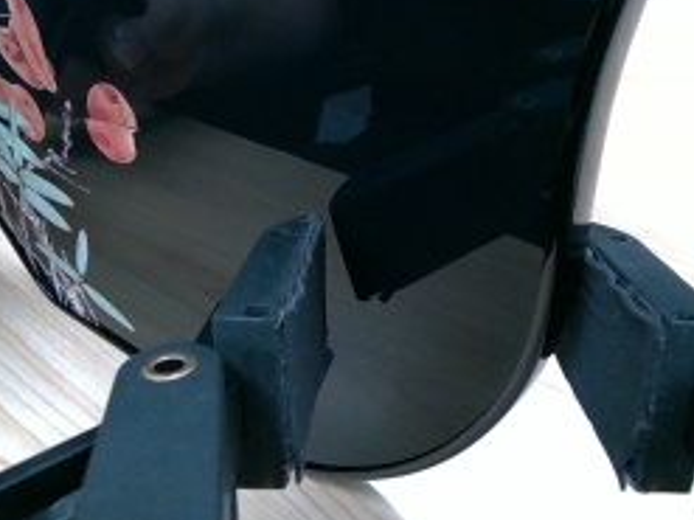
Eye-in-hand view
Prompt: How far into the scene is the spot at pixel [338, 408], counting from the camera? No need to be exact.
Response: Close to 13 centimetres.

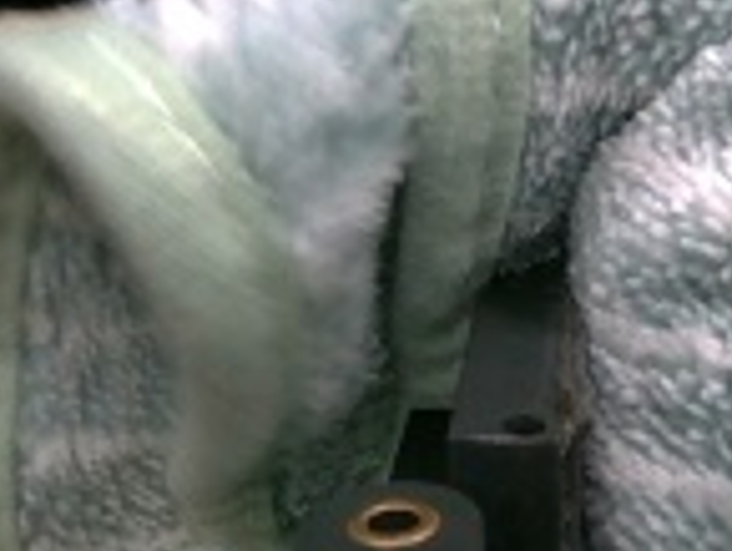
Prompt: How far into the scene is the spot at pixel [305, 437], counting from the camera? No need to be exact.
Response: Close to 10 centimetres.

